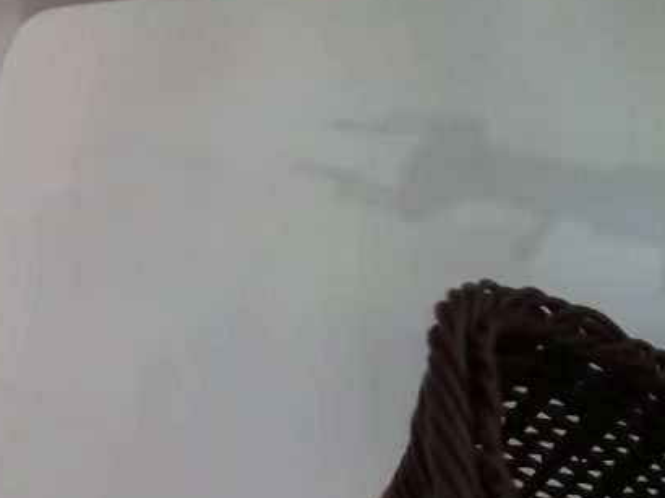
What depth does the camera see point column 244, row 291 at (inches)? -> Point column 244, row 291 sits about 23.7 in away.
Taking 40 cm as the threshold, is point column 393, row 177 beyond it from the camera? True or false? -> true
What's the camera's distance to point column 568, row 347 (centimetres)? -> 35.5 cm or so.
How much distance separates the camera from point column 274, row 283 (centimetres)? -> Somewhere near 60.3 cm.
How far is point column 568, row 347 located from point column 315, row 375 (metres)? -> The distance is about 0.213 m.
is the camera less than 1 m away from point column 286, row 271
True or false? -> true
